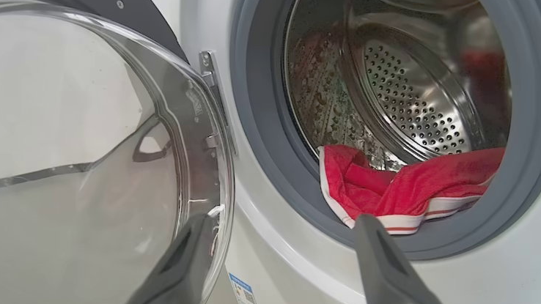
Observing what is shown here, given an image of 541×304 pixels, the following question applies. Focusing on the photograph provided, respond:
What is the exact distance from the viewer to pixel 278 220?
466mm

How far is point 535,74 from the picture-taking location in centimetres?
21.2

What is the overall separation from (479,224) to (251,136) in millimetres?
245

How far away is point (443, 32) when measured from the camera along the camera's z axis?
1.758 feet

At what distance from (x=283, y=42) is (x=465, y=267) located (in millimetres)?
295

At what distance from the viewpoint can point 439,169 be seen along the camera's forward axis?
14.75 inches

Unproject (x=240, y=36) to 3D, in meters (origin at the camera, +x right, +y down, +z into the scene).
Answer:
(-0.031, -0.122, 0.381)

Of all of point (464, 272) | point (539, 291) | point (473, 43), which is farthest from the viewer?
point (473, 43)

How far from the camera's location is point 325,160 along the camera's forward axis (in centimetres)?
45.1

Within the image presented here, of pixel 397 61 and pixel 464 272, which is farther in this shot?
pixel 397 61

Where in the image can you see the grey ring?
(456, 231)

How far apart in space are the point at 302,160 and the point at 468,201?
19.3 cm

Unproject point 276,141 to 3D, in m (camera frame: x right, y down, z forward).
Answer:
(0.008, -0.012, 0.436)

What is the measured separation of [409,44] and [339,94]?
13.6 cm

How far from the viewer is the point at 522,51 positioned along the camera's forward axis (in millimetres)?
214

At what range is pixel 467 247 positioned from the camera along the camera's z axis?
11.37 inches

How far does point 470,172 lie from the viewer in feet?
1.205

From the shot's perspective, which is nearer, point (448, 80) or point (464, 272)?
point (464, 272)
